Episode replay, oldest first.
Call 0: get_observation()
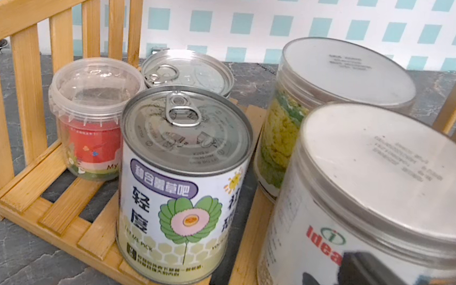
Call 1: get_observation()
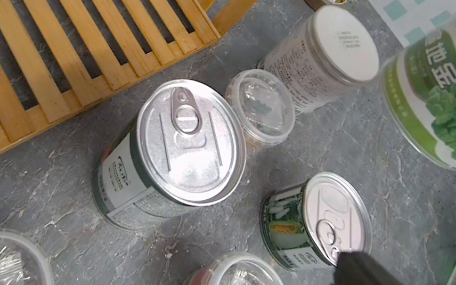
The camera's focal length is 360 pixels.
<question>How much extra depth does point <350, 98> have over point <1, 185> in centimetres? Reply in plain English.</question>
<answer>I'd say 26.3 cm.</answer>
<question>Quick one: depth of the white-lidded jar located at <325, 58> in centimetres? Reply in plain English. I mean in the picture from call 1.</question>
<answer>Somewhere near 35.9 cm.</answer>
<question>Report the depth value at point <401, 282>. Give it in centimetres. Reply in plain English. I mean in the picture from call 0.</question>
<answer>That's 9.4 cm.</answer>
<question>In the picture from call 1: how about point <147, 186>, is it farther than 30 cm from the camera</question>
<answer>Nope.</answer>
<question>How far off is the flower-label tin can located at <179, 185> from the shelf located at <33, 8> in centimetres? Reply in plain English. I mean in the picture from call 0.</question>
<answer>Roughly 13.7 cm in a straight line.</answer>
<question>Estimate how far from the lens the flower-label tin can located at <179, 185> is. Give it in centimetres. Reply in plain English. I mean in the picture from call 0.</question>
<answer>Roughly 18.0 cm from the viewpoint.</answer>
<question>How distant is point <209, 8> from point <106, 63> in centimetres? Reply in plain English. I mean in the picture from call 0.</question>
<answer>It comes to 25.7 cm.</answer>
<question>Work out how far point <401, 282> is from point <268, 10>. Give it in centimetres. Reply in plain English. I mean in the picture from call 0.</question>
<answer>45.7 cm</answer>
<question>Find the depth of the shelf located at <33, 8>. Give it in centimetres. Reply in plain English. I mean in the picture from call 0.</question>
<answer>It's 19.6 cm away.</answer>
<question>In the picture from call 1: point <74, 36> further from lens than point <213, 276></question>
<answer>Yep.</answer>
